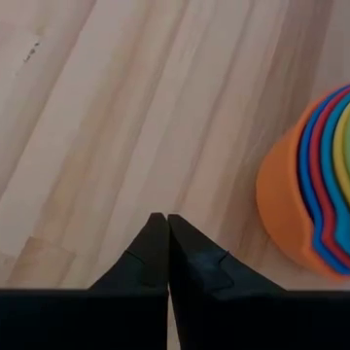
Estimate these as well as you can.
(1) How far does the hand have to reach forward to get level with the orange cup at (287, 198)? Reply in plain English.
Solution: Counting only the direction the gripper points, the orange cup at (287, 198) is ahead of the jaw tips by 1.9 cm.
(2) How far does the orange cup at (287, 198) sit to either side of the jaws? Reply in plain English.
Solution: I need to move sideways to line up with the orange cup at (287, 198), and the move is 4.7 cm right.
